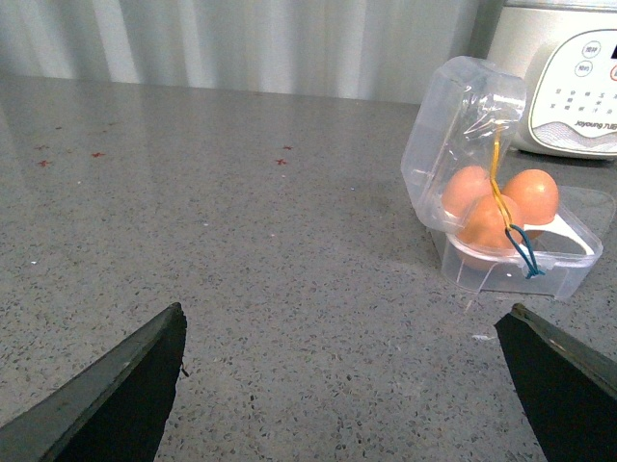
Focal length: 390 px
is the spot at <574, 379> further away than 5.2 cm from cam
(Y/N)
Y.
From this vantage point, how far off is the spot at <230, 99>, in centimetres? Leave out the unit.
68.4
Find the distance between the spot at <339, 171> and the camera. In centimetres, please. Leave out the unit.
43.2
Estimate depth: the spot at <339, 267>. In centimetres, please. Leave out the unit.
28.2
How far does the spot at <431, 119> lie from the point of view of this shot, in centimetres? Leave out the unit.
26.3
The spot at <339, 267> is how far from the spot at <574, 379>, in centimetres? Leave out the unit.
20.8
Distance of the spot at <465, 239> from the lens, in centimetres? Leave out the unit.
25.8
How far does the spot at <383, 227> lie from the point of view of this shot, in centimetres? Leave out the unit.
33.4
